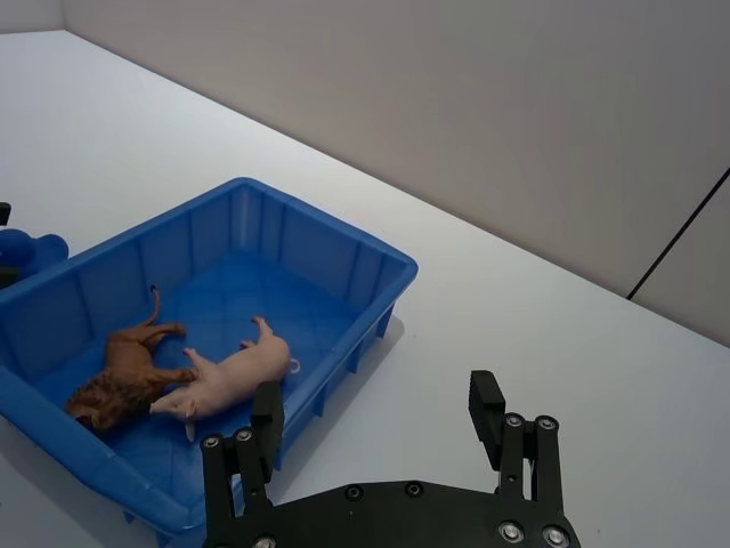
Find the box and give the pixel. Don't guess: give "not visible" if it isn't shown.
(332,234)
Say whether the spot at pixel (587,427) is located less than 88 centimeters from the camera that shot this. Yes or no?
yes
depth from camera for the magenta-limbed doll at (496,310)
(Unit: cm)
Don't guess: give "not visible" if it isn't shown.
not visible
